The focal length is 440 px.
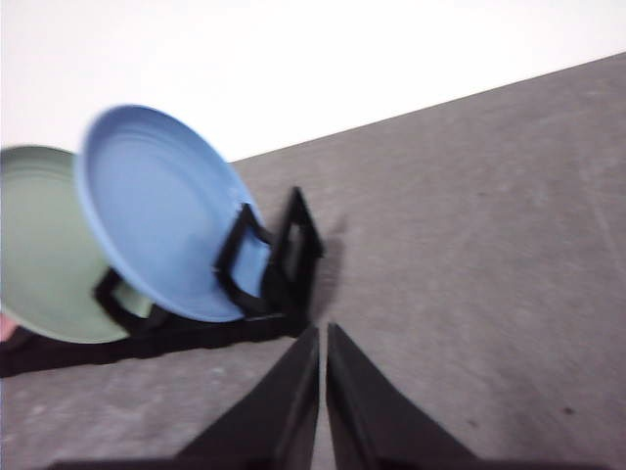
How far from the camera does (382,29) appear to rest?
0.63 m

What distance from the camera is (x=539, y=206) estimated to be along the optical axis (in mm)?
403

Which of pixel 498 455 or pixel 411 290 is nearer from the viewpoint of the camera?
pixel 498 455

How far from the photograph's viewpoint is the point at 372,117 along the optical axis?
705 mm

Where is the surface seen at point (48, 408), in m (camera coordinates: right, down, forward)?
(-0.238, 0.153, 0.387)

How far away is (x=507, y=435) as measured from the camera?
0.809ft

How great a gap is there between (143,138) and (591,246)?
377mm

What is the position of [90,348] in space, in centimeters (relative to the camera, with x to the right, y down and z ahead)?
(-21.3, 10.6, 41.0)

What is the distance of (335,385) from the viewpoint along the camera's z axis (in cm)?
9.8

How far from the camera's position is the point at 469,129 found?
0.58 m

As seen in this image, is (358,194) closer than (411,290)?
No

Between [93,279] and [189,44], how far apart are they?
1.353 feet

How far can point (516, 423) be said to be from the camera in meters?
0.25

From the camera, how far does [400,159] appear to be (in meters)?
0.57

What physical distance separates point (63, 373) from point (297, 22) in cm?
53.3

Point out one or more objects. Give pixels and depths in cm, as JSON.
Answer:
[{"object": "blue plate", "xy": [161, 211], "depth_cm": 38.1}, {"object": "green plate", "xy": [44, 246], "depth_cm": 40.1}]

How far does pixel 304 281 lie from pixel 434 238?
129 millimetres

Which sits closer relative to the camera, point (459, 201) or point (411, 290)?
point (411, 290)
